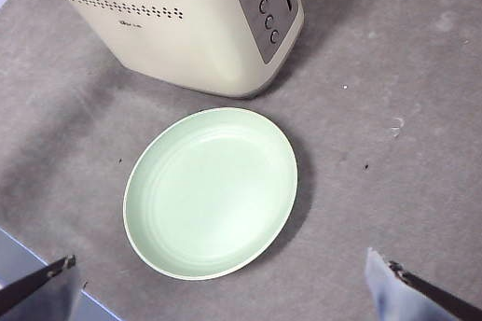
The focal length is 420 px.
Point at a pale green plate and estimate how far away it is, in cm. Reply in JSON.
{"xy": [213, 193], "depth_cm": 46.1}
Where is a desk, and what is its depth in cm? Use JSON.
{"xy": [406, 149], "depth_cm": 40.8}
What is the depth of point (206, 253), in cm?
43.3
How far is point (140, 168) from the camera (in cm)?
48.8
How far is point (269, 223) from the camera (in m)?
0.415
